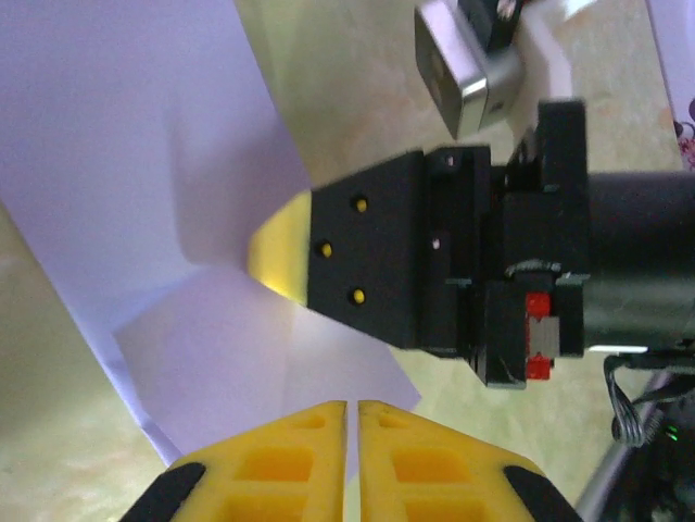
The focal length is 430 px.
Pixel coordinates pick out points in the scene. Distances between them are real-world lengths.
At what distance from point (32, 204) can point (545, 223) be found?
0.139m

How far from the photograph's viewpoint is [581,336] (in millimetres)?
95

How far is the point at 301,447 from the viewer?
0.071 metres

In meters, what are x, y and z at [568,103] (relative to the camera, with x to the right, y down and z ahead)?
(0.050, -0.036, 0.097)

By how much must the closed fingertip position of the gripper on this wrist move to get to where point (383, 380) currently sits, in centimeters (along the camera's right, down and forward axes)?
(1.5, 2.5, 9.9)

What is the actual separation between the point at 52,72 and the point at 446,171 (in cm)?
12.3

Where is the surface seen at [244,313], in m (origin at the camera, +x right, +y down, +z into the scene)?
(-0.038, 0.020, 0.158)

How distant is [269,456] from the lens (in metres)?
0.071

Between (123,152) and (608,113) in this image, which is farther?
(608,113)

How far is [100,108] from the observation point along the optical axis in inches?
5.31

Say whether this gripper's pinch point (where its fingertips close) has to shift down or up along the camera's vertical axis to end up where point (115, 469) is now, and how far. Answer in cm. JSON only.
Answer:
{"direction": "down", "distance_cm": 3.4}

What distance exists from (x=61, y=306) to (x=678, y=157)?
589 mm

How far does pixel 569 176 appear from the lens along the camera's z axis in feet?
0.310

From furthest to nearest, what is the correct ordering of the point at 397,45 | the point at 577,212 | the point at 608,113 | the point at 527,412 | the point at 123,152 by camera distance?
the point at 608,113 > the point at 527,412 > the point at 397,45 > the point at 123,152 > the point at 577,212

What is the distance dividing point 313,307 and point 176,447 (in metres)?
0.067

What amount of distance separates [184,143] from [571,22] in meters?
0.341

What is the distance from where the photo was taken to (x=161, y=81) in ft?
0.482

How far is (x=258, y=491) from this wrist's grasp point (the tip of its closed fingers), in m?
0.039

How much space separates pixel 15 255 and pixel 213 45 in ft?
0.324

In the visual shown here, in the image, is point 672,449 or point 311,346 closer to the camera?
point 311,346

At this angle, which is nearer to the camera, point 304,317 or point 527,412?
point 304,317

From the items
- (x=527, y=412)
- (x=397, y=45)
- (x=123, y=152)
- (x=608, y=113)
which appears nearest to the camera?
(x=123, y=152)

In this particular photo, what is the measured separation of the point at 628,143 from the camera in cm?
39.1

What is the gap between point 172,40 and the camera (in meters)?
0.150

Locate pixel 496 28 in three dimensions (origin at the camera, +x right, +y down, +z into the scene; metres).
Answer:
(0.046, -0.071, 0.130)

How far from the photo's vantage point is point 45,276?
123 mm

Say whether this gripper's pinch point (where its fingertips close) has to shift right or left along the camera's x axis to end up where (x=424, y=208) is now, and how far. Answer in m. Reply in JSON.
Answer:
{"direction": "right", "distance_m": 0.022}
